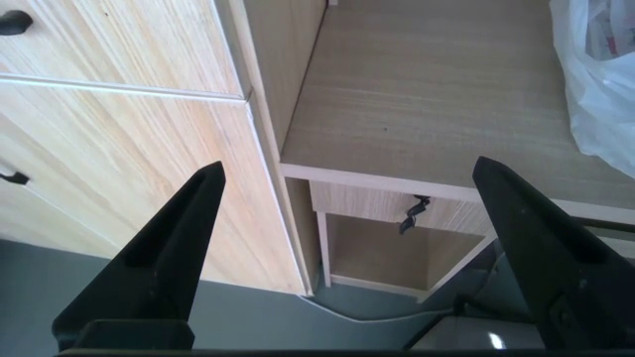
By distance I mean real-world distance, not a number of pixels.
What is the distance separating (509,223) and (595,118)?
0.344m

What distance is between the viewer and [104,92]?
0.291 m

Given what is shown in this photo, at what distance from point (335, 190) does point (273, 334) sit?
66.2 cm

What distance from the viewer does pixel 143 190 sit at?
0.459m

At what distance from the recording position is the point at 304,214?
1.854 feet

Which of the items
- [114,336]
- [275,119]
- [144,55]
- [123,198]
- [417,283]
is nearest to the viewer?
[114,336]

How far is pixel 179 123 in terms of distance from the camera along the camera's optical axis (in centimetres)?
31.5

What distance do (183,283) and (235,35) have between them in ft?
0.649

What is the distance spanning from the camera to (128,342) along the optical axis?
0.064 m

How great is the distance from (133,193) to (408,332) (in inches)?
31.43

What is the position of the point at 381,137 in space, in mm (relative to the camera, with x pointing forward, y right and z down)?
(389, 77, -58)

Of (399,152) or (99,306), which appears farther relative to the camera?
(399,152)

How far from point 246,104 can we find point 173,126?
9.3 cm

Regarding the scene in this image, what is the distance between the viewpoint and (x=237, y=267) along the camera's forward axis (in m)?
0.739

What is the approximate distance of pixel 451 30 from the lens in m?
0.493

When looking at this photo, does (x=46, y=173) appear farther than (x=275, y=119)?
Yes

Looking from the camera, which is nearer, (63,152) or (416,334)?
(63,152)

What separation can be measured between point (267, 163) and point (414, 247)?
671mm

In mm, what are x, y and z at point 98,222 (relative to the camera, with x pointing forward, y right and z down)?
(615, -419, 70)

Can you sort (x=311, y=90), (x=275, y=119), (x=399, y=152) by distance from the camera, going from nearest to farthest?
(x=275, y=119) < (x=399, y=152) < (x=311, y=90)

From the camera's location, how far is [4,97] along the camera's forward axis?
318 mm

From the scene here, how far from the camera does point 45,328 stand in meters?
0.966

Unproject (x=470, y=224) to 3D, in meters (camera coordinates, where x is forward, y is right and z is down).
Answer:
(0.450, 0.214, 0.054)
